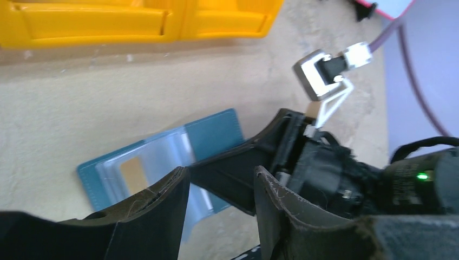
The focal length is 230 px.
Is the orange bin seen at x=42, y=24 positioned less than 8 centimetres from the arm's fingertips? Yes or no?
no
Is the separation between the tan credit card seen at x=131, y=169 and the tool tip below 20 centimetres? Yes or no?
yes
